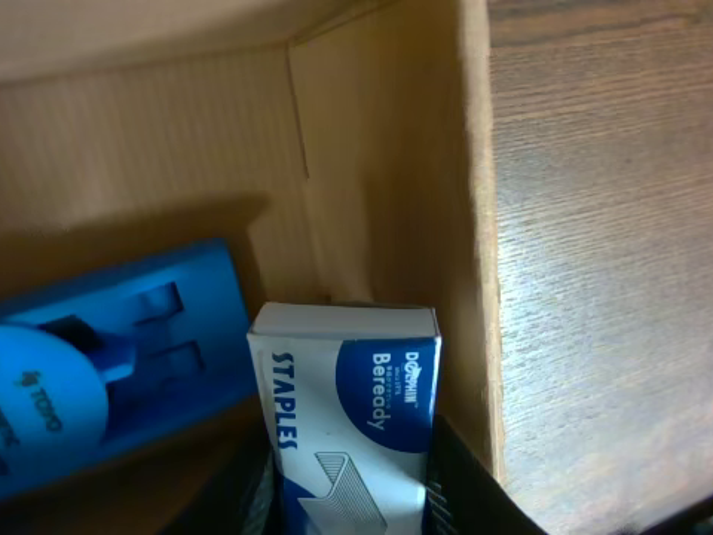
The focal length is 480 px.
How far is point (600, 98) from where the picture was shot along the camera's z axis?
0.662 feet

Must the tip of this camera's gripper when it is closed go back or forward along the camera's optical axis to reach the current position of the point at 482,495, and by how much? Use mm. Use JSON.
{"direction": "back", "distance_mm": 33}

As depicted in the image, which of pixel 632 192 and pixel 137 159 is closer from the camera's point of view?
pixel 137 159

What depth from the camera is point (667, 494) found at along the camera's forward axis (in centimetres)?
32.0

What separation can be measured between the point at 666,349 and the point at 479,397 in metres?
0.237

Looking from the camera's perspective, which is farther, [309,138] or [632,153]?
[632,153]

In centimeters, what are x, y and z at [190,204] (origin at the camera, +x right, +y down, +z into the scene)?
(-5.4, -2.1, 15.7)

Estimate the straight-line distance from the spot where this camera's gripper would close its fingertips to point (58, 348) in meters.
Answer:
0.088

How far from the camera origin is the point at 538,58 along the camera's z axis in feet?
0.609

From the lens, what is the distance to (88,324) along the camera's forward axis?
13.6 cm

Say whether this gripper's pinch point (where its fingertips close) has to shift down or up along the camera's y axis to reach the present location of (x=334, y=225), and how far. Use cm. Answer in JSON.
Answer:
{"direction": "up", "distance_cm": 4.8}

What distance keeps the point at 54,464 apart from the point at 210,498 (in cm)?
10.6

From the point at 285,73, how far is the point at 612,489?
0.997 feet

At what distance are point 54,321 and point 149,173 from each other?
5.1 cm

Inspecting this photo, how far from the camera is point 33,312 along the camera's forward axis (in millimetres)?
129

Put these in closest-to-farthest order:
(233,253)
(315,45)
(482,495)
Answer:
1. (482,495)
2. (315,45)
3. (233,253)

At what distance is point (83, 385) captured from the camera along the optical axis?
135 mm

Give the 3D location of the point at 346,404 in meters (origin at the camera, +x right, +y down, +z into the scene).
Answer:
(-0.001, 0.021, 0.074)

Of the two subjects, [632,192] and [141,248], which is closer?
[141,248]

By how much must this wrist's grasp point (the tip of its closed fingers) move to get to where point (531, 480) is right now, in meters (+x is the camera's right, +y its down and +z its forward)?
(0.097, 0.083, 0.169)

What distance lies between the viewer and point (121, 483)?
0.165m

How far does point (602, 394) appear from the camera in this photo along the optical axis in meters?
0.263

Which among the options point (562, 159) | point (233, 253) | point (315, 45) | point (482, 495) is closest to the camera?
point (482, 495)

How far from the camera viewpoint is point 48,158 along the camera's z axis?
0.457 ft

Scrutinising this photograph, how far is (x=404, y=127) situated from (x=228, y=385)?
0.108 meters

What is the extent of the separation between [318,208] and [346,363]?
0.333 feet

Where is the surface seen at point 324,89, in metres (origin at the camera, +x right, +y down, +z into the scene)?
(-0.009, -0.050, 0.137)
